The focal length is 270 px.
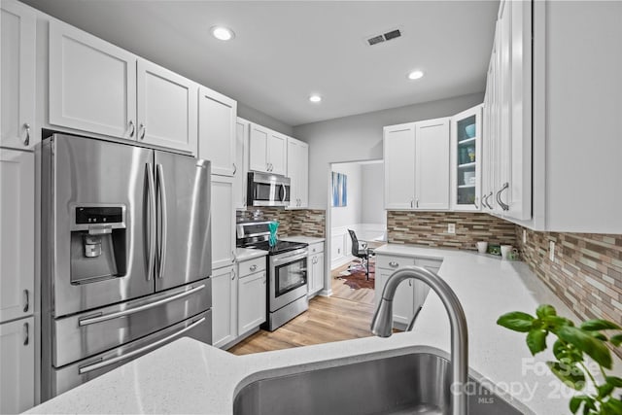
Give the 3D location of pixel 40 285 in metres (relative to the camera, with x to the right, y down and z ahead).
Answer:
(-1.40, 0.40, 1.41)

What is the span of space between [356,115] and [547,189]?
11.4ft

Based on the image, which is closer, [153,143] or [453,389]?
[453,389]

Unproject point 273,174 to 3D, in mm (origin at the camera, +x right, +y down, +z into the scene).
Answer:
(-476, -420, 3457)

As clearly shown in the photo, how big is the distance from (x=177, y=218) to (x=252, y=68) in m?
1.59

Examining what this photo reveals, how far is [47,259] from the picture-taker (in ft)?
4.57

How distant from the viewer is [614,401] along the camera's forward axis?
1.11ft

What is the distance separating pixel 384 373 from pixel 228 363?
0.51 meters

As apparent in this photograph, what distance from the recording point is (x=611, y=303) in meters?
0.93

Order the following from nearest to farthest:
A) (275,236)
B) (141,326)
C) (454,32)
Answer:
(141,326), (454,32), (275,236)

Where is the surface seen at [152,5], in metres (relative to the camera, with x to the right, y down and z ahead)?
(-1.03, -1.31, 1.76)

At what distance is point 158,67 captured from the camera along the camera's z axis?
196 centimetres

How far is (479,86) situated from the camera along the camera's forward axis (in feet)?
9.56

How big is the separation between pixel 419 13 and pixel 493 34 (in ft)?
2.18

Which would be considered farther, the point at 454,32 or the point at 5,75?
the point at 454,32

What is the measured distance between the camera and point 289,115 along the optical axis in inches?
155

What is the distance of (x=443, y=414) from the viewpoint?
0.86 meters

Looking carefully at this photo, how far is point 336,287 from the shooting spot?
4648 mm

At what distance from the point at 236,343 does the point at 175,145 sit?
78.6 inches

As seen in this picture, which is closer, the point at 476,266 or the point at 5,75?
the point at 5,75

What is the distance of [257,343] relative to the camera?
2.78m

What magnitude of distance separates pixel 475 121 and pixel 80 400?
3.22m

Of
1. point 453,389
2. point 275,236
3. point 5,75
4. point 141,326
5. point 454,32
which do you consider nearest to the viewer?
point 453,389
